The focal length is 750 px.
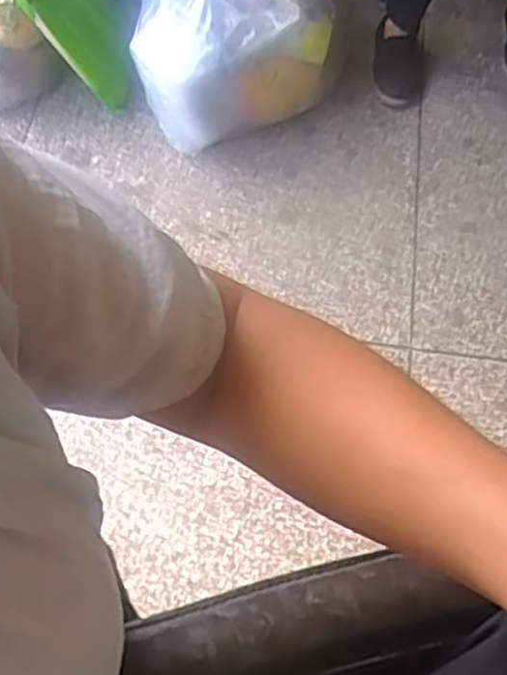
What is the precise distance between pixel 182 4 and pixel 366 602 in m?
1.23

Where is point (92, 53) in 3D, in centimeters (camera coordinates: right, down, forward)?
(-33.5, -59.1, 153.5)

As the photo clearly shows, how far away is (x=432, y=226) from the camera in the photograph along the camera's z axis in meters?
1.56

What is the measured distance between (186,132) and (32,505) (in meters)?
1.43

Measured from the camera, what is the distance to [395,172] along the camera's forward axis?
1.62 m

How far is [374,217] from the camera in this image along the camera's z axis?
1.57 meters

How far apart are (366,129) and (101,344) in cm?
153.9

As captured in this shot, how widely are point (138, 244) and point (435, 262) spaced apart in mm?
1326

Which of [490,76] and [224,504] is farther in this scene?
[490,76]

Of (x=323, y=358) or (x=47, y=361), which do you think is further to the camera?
(x=323, y=358)

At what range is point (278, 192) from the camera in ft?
5.32

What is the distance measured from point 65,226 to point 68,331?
38 mm

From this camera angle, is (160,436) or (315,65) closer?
(160,436)

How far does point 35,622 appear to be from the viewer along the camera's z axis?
0.24 metres

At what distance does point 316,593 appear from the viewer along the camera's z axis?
0.49 m

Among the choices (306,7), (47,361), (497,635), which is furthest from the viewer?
(306,7)

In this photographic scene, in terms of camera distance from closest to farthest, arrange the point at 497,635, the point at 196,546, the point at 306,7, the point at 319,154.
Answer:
the point at 497,635 → the point at 196,546 → the point at 306,7 → the point at 319,154

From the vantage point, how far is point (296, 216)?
5.324ft

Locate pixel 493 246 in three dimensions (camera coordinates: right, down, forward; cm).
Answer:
(49.9, -19.0, 154.9)

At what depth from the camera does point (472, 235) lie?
1.56m

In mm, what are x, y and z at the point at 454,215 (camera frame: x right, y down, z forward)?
(422, -257, 1566)

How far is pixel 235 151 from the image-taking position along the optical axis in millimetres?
1612

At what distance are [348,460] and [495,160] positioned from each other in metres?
1.42
